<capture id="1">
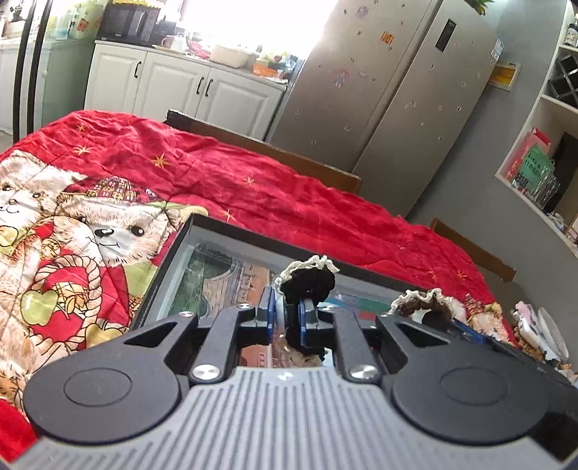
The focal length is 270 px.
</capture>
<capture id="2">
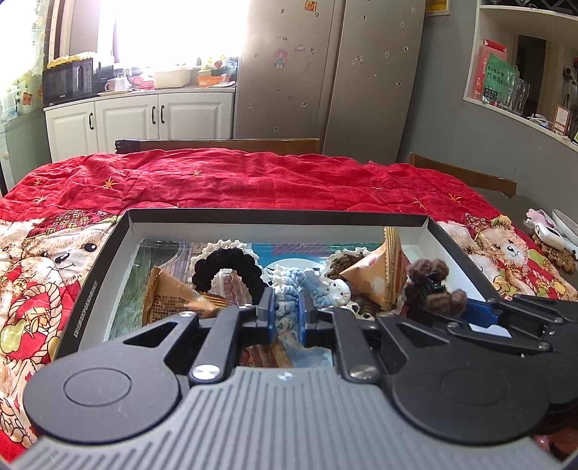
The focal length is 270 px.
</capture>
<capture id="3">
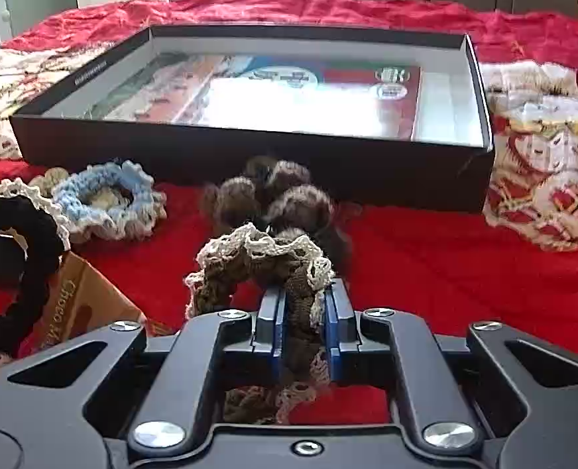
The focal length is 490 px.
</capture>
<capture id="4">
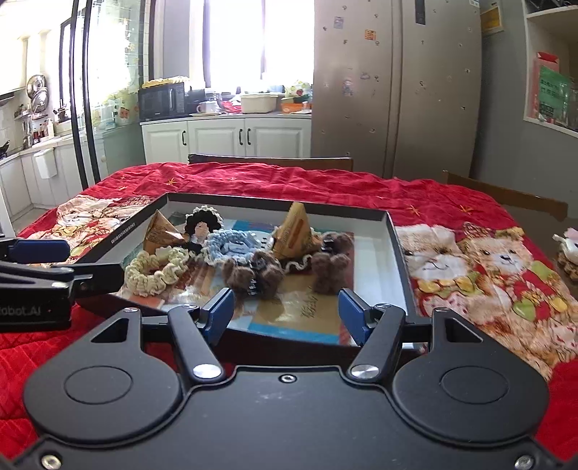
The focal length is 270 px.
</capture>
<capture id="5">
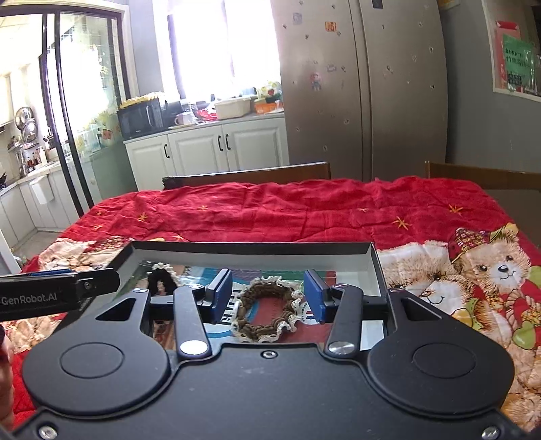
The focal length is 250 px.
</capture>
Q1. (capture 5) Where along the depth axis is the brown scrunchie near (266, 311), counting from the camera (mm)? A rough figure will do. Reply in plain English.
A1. Roughly 235 mm.

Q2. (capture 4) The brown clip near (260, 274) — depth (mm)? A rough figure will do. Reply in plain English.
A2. Somewhere near 230 mm.

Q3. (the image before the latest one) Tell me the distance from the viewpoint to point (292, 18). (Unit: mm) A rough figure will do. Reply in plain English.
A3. Depth: 1652 mm.

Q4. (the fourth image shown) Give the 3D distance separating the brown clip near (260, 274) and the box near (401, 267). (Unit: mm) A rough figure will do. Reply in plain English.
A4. About 130 mm, straight-line.

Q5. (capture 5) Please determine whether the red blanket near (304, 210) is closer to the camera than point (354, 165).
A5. yes

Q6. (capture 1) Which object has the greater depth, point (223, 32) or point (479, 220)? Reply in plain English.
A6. Probably point (223, 32).

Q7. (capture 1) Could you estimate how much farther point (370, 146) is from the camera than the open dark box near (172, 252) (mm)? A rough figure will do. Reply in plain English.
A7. My estimate is 1064 mm.

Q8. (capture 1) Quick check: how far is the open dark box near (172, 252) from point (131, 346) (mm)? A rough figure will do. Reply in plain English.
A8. I get 145 mm.

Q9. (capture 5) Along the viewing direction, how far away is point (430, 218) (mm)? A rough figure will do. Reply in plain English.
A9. 330 mm.

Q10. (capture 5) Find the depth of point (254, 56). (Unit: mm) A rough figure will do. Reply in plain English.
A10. It's 1771 mm away.

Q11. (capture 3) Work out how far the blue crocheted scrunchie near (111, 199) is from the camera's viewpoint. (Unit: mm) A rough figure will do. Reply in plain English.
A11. It's roughly 268 mm from the lens.

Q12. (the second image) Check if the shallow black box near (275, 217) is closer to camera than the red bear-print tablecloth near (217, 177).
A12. yes

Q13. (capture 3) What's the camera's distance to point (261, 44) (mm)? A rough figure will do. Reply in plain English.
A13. It's about 445 mm away.

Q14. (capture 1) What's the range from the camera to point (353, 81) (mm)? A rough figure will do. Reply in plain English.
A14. Point (353, 81) sits about 1077 mm away.

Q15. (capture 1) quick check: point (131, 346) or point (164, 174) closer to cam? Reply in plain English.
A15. Point (131, 346) is the nearer one.

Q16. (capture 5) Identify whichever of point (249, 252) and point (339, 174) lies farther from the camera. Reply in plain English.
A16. Point (339, 174), I'd say.

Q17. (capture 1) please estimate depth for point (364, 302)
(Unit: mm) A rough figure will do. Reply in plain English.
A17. Estimated at 283 mm.

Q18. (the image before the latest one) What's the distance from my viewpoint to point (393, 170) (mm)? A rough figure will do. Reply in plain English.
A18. The camera is 1323 mm from point (393, 170).

